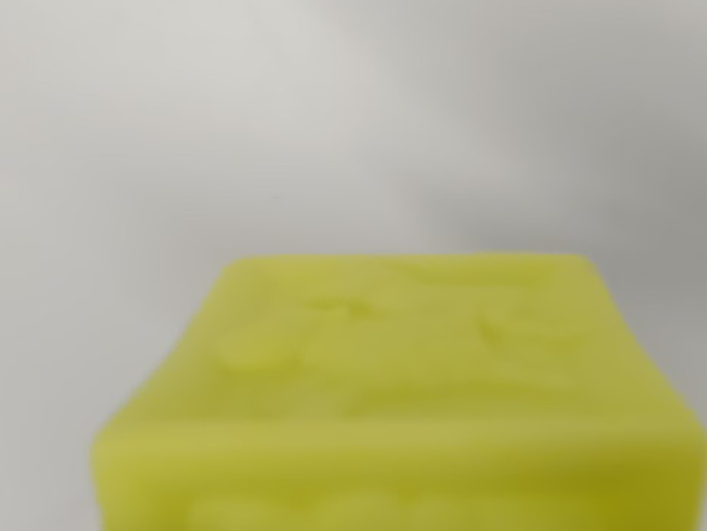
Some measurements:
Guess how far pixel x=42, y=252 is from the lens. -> 22.5 cm from the camera.
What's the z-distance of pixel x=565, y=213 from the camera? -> Maybe 21.1 cm.
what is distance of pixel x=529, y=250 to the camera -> I'd say 21.5 cm.
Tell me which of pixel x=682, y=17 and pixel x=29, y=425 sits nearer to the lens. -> It looks like pixel x=682, y=17 is nearer.
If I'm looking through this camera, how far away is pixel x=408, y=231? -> It's roughly 21.6 cm from the lens.
